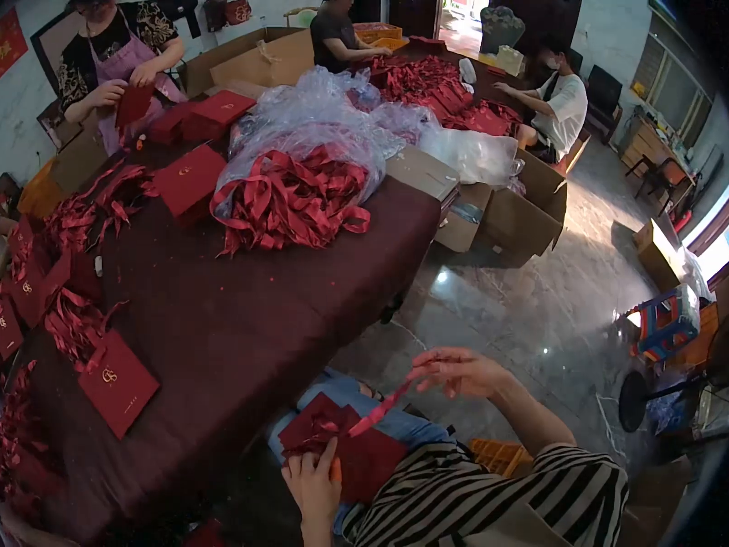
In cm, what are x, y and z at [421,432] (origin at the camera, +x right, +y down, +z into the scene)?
(12.4, 31.9, 49.5)

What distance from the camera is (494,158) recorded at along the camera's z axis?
80.5 cm

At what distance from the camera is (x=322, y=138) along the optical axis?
0.461m

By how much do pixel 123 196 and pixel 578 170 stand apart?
295.8cm

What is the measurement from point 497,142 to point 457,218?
299 mm

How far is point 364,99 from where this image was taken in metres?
1.023

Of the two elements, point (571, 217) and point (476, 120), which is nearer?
point (476, 120)

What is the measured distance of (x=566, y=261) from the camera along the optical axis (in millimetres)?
1454

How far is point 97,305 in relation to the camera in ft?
1.134

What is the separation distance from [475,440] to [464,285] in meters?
0.745

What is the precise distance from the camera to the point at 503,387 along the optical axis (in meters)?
0.361

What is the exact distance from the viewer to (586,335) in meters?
1.250

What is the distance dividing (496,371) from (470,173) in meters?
0.720

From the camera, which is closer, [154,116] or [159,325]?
[159,325]

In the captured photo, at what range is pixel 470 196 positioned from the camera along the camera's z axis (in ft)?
3.017

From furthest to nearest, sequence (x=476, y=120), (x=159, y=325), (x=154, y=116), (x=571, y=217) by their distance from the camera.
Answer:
(x=571, y=217)
(x=476, y=120)
(x=154, y=116)
(x=159, y=325)

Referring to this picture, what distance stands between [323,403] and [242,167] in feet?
1.592

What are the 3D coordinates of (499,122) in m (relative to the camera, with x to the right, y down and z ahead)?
(0.641, -0.686, 1.040)

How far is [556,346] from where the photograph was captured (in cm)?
119.7

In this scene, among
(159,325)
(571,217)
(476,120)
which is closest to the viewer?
(159,325)

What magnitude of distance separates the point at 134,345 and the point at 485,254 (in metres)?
1.494

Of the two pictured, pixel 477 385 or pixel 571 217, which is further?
pixel 571 217

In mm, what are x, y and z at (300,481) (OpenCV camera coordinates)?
(-89, 326, 339)
